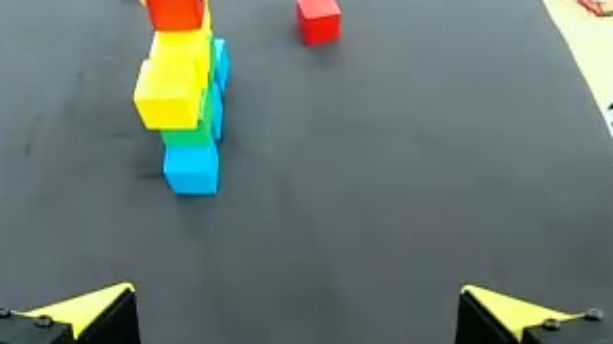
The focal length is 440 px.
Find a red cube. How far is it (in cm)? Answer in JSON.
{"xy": [175, 1], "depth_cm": 24.1}
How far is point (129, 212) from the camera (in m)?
0.29
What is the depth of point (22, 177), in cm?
30.3
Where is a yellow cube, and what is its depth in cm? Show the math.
Location: (164, 89)
Opposite edges: (168, 59), (168, 129)
Span in the image = 129 - 59 = 70 px
Actual span ≈ 4.0 cm
Depth = focal length * actual span / span in the image = 440 * 4.0 / 70 = 25.1 cm
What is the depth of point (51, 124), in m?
0.33
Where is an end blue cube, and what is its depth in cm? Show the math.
Location: (187, 164)
Opposite edges: (164, 169), (217, 169)
Span in the image = 217 - 164 = 53 px
Actual span ≈ 3.4 cm
Depth = focal length * actual span / span in the image = 440 * 3.4 / 53 = 28.2 cm
